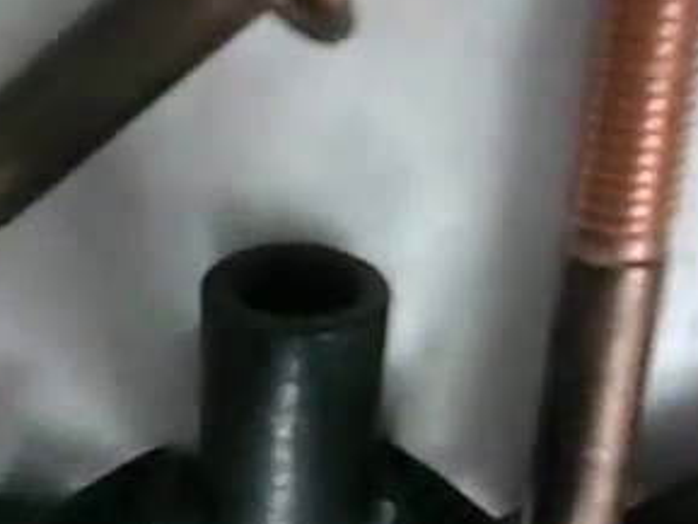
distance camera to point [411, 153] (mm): 107
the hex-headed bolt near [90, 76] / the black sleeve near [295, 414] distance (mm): 37
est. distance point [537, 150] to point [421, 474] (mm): 37
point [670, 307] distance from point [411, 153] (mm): 31
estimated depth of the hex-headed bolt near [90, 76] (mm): 99
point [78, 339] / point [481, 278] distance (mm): 45
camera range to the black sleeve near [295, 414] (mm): 105
